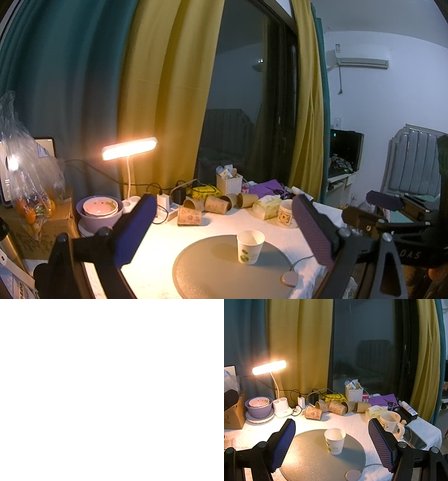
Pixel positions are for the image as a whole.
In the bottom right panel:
Camera-to-point at x=347, y=479 range in cm? Tell me briefly. -> Roughly 29.9 centimetres from the viewpoint.
Give me the range from the camera to the round grey mat at x=313, y=467. In cm, please. Tell me briefly. -> About 34.1 centimetres.
I'm trying to tell which is farther from the camera, the point at x=391, y=365 or the point at x=372, y=355. Tell me briefly. -> the point at x=391, y=365
what depth is the point at x=305, y=471 at
In cm, please. Tell me briefly. -> That's 32.1 centimetres.
distance from camera to the point at x=326, y=320 in cm? Tell me briefly. -> Roughly 63.0 centimetres.
